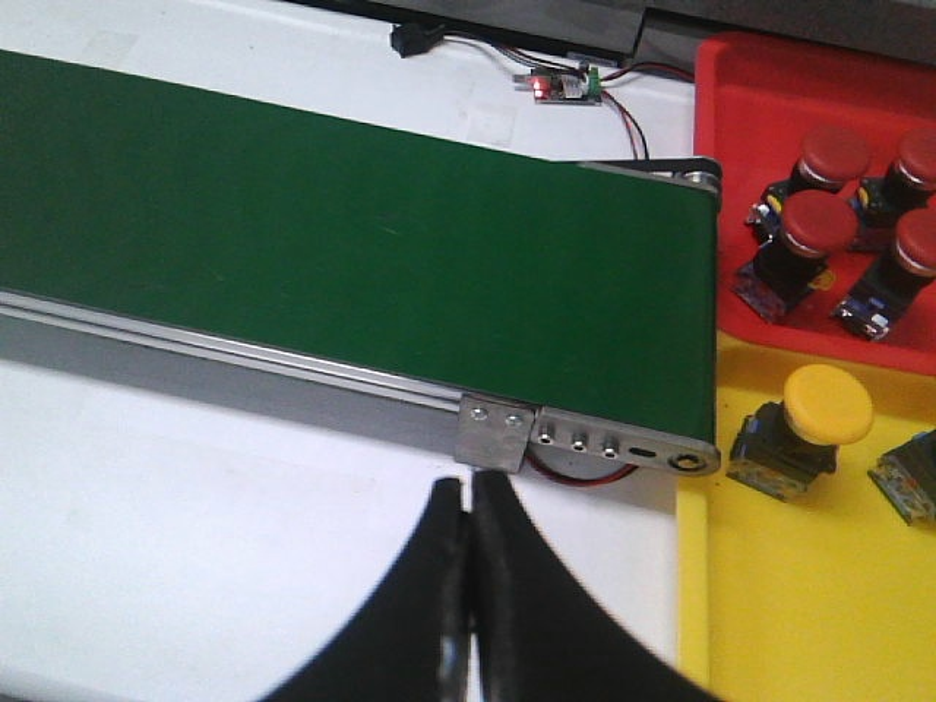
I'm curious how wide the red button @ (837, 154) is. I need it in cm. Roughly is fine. Around 4 cm across.
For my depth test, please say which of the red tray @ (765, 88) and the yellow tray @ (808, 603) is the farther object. the red tray
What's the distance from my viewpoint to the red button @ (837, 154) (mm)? Around 392 mm.
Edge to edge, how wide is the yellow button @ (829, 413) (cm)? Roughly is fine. My estimate is 4 cm.
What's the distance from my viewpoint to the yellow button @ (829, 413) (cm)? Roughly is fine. Depth: 31 cm.
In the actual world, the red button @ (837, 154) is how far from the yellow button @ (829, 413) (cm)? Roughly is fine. Around 16 cm.
